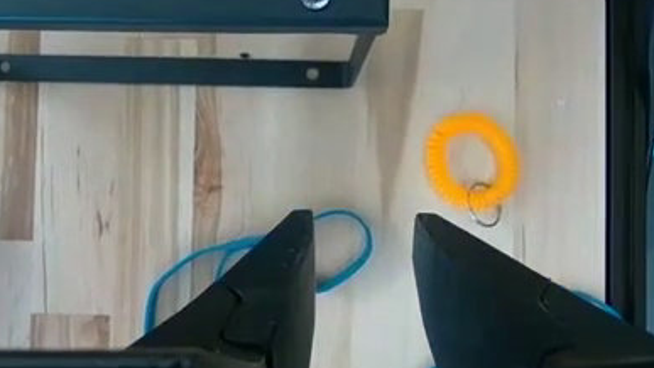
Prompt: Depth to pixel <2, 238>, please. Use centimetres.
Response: Pixel <2, 238> sits about 29.3 cm away.

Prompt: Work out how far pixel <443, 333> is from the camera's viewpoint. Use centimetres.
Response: Somewhere near 8.9 cm.

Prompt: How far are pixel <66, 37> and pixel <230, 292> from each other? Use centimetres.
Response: Approximately 26.9 cm.

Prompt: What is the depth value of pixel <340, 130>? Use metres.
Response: Pixel <340, 130> sits about 0.295 m away.

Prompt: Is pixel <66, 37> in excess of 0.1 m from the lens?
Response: Yes

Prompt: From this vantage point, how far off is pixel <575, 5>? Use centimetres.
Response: About 29.7 cm.

